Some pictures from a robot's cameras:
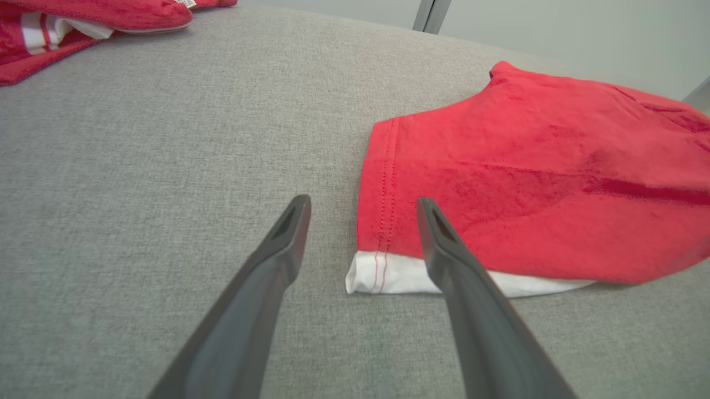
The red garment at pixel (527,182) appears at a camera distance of 16 cm.
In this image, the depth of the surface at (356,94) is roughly 22 cm.
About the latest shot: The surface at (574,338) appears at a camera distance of 15 cm.
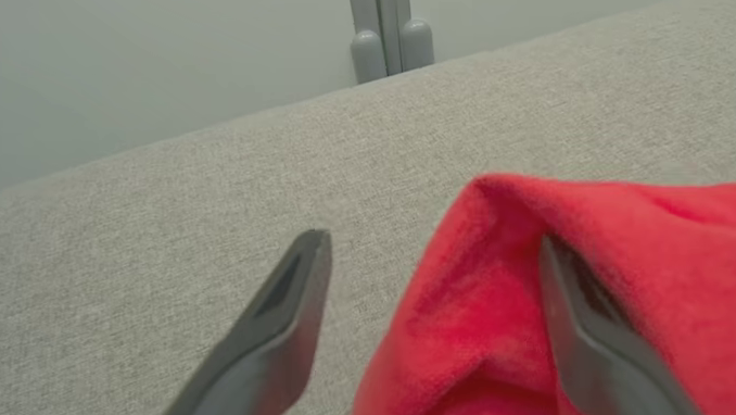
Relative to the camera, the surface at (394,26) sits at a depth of 67 cm.
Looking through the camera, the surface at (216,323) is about 21 cm away.
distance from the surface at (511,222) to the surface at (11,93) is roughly 65 cm
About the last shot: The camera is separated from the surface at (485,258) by 10 cm.
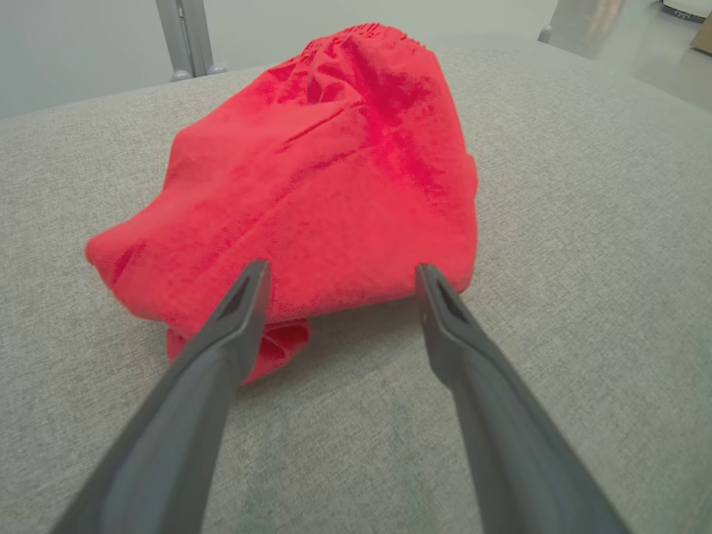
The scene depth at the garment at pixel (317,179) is 14 cm.
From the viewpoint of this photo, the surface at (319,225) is 14 cm away.
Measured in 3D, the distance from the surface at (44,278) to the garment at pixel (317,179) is 14 cm.
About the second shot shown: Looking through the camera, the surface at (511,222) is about 10 cm away.
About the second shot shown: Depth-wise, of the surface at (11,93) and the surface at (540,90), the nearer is the surface at (540,90).
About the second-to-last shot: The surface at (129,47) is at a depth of 60 cm.
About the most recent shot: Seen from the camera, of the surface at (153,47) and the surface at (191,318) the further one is the surface at (153,47).
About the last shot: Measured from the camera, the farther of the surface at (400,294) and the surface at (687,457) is the surface at (687,457).
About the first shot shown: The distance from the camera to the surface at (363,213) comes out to 14 cm.
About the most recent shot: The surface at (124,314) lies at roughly 16 cm from the camera.
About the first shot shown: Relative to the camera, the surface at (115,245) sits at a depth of 12 cm.
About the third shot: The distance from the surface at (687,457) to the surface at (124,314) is 27 cm.
